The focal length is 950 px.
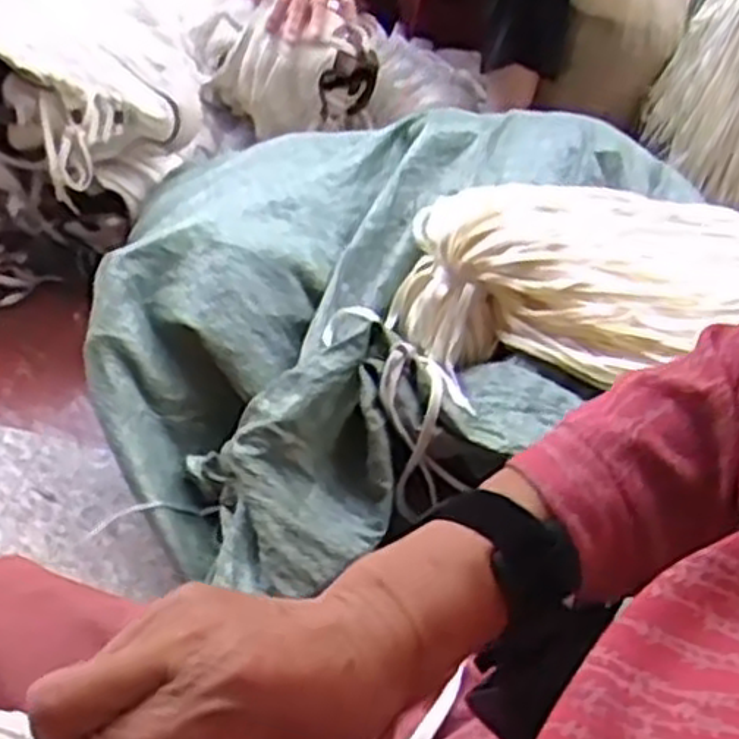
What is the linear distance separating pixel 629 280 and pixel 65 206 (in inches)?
25.82

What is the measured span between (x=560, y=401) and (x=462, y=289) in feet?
0.433

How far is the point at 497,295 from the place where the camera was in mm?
836

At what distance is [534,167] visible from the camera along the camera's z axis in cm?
97.0

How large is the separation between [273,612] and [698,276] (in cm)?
63.9

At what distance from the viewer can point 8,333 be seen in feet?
3.811

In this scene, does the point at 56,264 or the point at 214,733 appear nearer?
the point at 214,733

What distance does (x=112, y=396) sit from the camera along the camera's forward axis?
924 mm

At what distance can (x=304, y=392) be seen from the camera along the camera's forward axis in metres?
0.791

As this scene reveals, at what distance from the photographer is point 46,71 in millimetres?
1038

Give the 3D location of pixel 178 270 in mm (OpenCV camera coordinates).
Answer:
(-182, -92, 958)

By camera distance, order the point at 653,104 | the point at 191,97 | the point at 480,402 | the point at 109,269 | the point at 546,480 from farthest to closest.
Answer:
1. the point at 653,104
2. the point at 191,97
3. the point at 109,269
4. the point at 480,402
5. the point at 546,480

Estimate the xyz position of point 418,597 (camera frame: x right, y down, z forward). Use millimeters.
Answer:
(18, 84, 344)

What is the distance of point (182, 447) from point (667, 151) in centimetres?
79.7

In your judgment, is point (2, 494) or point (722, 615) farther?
point (2, 494)

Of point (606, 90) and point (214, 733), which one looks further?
point (606, 90)

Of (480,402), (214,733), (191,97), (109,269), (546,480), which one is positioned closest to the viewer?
(214,733)

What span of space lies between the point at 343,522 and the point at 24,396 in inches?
18.90

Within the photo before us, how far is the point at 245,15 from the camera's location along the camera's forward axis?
140.1 centimetres

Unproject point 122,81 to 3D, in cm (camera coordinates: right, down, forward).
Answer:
(-26.0, -30.2, 109.4)

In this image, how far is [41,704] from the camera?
282 mm

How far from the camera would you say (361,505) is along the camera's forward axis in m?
0.821

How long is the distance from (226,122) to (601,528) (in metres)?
1.270
